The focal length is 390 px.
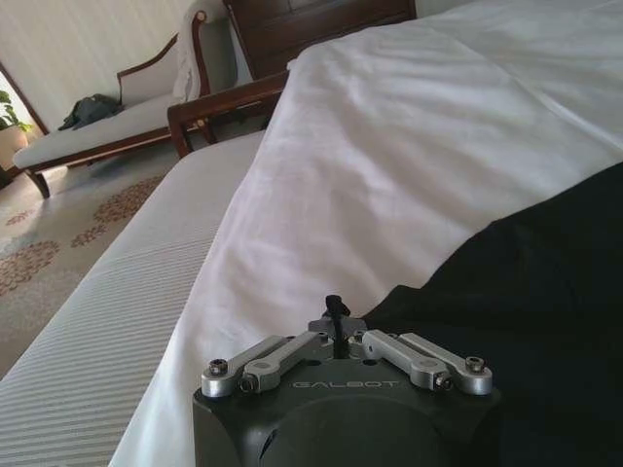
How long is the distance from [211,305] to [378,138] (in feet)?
0.989

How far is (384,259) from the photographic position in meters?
0.293

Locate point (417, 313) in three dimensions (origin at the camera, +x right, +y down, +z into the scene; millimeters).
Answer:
(60, 44, 223)

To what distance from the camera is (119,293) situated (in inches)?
27.75

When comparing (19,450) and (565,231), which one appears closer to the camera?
(565,231)

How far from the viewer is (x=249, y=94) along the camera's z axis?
4.219ft

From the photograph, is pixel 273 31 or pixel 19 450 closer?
pixel 19 450

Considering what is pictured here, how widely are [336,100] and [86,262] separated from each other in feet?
5.707

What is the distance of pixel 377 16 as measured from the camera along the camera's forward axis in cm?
243.2

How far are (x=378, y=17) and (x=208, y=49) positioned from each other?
1.104 metres

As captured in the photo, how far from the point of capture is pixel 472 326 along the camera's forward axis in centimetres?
21.0

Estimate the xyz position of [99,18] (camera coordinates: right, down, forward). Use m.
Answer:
(-1.666, -1.713, 2.957)

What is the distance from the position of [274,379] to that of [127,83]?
11.870 ft

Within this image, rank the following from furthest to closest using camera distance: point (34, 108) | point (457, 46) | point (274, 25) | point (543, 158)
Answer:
point (34, 108) > point (274, 25) > point (457, 46) > point (543, 158)

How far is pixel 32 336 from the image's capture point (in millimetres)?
1494

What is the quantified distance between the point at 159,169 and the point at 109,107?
76.8cm

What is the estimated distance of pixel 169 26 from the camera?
2.968m

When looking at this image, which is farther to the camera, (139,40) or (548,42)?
(139,40)

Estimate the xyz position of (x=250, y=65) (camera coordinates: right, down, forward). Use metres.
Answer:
(-0.436, -1.199, 2.644)

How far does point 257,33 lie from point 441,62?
7.344 ft

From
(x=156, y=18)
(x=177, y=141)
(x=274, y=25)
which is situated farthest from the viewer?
(x=156, y=18)

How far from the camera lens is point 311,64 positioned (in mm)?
1044

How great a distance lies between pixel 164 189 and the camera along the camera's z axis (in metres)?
1.100
